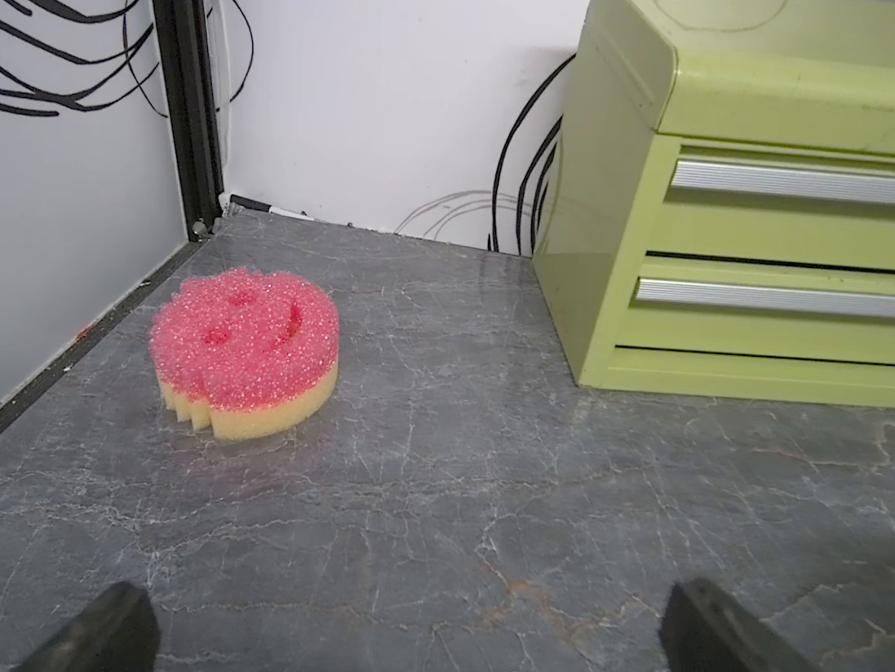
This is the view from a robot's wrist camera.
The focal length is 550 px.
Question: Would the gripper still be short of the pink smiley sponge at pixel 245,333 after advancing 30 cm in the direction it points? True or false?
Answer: false

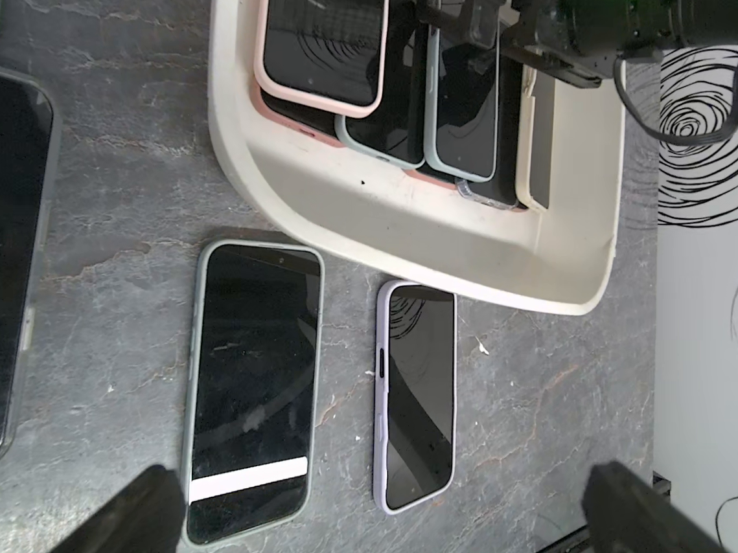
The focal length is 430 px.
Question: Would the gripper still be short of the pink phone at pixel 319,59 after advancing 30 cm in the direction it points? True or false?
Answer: false

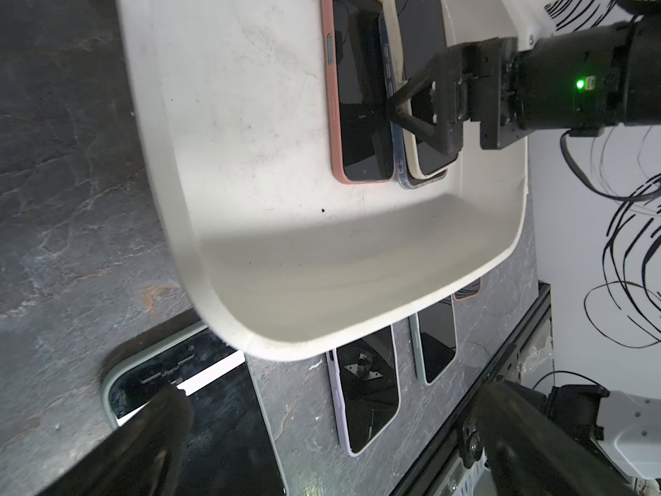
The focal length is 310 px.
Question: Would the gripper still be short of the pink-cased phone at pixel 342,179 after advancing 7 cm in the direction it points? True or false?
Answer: true

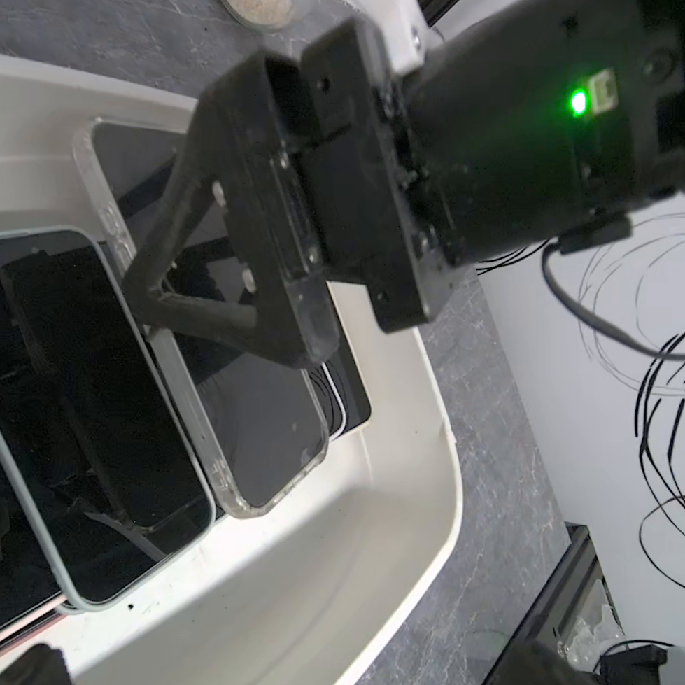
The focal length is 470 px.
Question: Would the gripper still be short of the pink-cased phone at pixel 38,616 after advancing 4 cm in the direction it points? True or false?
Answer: true

